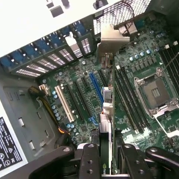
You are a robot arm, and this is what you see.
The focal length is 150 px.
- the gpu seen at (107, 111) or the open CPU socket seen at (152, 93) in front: The gpu.
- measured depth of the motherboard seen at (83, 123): 33.6 cm.
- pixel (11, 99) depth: 22.8 cm.
